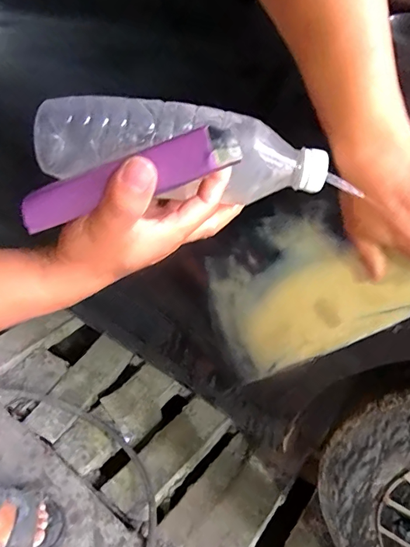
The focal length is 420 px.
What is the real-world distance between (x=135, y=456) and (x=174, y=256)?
17.71 inches

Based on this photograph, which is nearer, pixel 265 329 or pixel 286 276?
pixel 286 276

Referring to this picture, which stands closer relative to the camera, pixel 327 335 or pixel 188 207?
pixel 188 207

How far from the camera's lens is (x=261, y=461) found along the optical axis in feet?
3.21

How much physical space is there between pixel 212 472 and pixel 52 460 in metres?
0.34

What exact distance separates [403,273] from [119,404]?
2.733ft

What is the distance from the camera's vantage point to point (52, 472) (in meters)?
0.86

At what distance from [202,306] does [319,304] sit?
38.6cm

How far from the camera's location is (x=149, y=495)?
0.86 metres

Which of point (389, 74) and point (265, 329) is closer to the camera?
point (389, 74)

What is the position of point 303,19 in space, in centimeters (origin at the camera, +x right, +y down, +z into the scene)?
(6.7, -17.3, 28.8)

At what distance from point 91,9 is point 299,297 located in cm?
44.9

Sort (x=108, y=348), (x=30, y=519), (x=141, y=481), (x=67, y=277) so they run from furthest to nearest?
(x=108, y=348) > (x=141, y=481) > (x=30, y=519) > (x=67, y=277)

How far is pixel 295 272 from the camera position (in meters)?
0.47

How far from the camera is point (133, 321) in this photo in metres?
0.73

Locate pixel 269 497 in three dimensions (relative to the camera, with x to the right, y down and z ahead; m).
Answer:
(0.135, 0.467, 0.883)

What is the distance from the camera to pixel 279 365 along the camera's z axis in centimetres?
56.0

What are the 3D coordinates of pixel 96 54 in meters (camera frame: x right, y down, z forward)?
(-0.143, -0.289, 0.559)

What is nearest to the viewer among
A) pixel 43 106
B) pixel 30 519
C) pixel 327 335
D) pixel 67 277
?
pixel 67 277

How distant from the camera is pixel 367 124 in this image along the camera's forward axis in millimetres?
313

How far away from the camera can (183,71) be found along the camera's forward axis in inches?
19.93

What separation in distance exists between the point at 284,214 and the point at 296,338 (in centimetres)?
15.8

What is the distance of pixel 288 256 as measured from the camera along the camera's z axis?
18.42 inches
